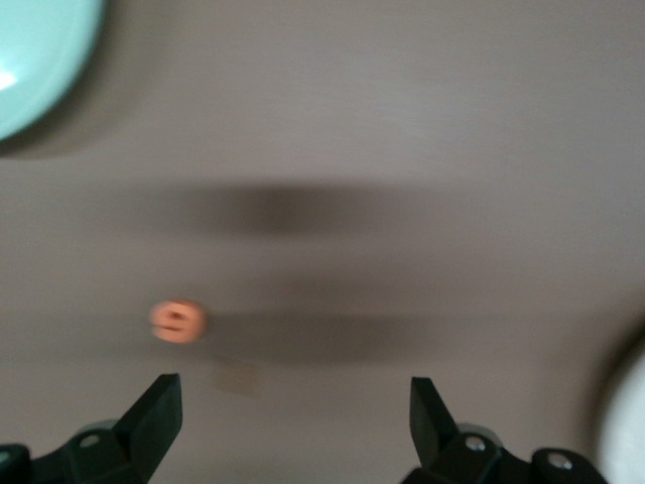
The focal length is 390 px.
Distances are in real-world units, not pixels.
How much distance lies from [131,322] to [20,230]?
0.279ft

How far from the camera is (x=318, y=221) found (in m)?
0.23

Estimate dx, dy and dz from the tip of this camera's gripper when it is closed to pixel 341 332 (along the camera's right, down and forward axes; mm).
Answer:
(21, -5, 77)

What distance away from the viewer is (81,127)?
22.1 cm

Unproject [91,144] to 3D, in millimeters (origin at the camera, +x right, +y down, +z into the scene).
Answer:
(-134, -57, 222)

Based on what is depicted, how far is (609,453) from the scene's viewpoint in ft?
0.74

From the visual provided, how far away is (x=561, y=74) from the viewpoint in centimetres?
20.9

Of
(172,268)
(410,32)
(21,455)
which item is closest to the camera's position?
(21,455)

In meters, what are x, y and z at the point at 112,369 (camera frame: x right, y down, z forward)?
(-0.137, 0.081, 0.249)

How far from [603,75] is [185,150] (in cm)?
23.3

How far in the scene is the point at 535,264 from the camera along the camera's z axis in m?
0.23

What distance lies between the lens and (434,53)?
0.21 metres

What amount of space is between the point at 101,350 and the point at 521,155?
0.28m

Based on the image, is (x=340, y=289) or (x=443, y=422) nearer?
(x=443, y=422)

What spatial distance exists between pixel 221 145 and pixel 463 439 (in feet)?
0.61

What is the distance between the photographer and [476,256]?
23.0cm

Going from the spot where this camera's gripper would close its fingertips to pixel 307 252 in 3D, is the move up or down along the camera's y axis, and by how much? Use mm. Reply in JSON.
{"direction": "up", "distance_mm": 54}

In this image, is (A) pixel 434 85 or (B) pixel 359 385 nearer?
(A) pixel 434 85

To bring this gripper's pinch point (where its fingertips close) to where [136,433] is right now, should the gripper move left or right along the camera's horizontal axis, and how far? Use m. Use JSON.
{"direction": "left", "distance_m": 0.045}

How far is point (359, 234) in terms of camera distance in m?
0.23

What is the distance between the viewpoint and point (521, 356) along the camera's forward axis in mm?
241

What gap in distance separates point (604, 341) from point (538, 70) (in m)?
0.17

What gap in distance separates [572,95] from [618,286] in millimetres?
116

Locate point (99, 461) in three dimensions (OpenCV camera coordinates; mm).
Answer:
(-57, 55, 98)

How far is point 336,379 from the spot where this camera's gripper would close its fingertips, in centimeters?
8.9

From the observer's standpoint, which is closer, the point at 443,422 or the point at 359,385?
the point at 443,422

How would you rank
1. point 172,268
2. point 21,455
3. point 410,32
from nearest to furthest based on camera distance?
point 21,455, point 410,32, point 172,268
